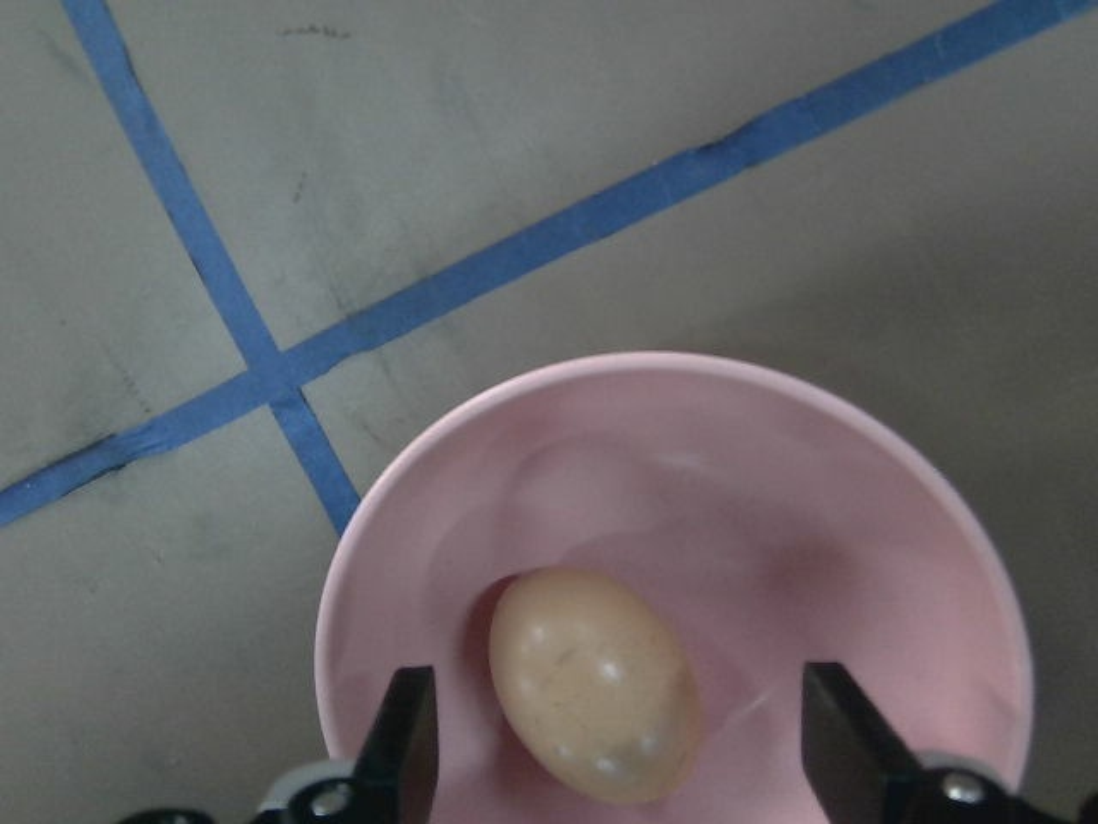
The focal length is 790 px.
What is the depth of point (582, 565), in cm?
19.4
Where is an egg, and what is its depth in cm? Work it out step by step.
Pixel: (592, 677)
Edges: (503, 593), (685, 775)
Span in the image = √((685 - 503)² + (775 - 593)²) = 257 px
Real span ≈ 5.6 cm
Depth = focal length · real span / span in the image = 790 · 5.6 / 257 = 17.2 cm
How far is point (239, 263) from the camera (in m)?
0.199
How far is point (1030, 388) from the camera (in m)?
0.177
